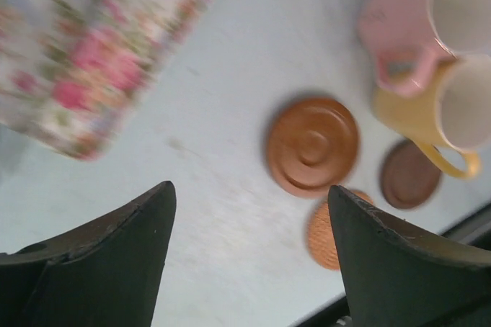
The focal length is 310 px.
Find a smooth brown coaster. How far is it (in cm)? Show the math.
Pixel: (313, 137)
Opposite edges: (275, 179), (349, 113)
Apparent size = √((349 - 275)² + (179 - 113)²) = 99 px
Actual size ≈ 10.7 cm
Depth = focal length × actual size / apparent size = 310 × 10.7 / 99 = 33.5 cm
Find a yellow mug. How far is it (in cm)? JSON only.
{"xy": [454, 117], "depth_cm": 29.2}
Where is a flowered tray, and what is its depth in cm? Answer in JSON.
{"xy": [82, 38], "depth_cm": 25.9}
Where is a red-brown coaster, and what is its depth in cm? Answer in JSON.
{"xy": [320, 238], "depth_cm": 36.0}
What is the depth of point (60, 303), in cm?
6.5
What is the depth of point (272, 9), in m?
0.299
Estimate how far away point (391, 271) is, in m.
0.083
